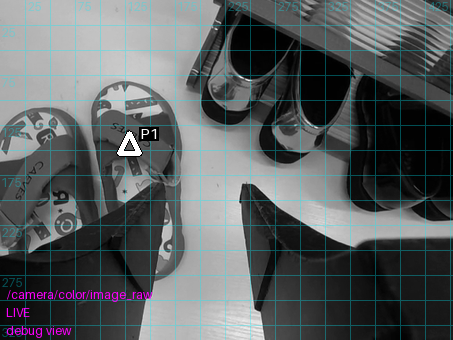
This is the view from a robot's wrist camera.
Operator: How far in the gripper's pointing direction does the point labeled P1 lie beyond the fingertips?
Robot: 13.9 cm
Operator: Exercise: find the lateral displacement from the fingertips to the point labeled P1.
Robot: left: 8.6 cm
